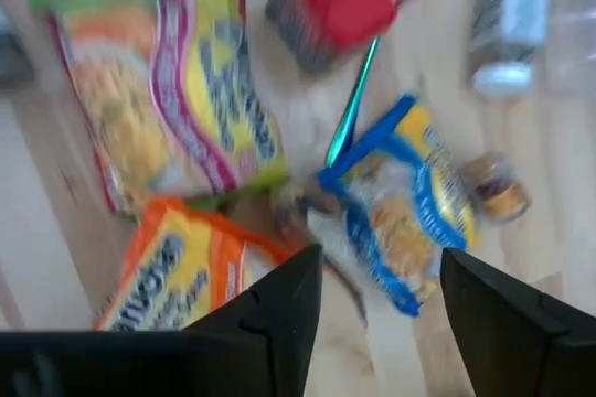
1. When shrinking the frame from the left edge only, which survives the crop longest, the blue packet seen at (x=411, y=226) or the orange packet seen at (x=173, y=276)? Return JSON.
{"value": "the blue packet"}
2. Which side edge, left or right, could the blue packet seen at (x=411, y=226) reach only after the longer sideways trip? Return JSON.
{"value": "left"}
